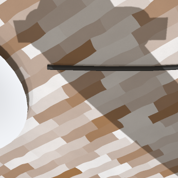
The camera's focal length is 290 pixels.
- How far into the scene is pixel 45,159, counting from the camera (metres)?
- 0.387 m.
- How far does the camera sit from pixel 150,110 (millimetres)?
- 329 mm.
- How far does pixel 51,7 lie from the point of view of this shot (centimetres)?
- 27.0 cm.
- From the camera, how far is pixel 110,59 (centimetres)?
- 29.6 cm.
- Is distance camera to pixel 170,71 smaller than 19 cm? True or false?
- False.
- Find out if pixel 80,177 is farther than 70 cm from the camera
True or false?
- False.
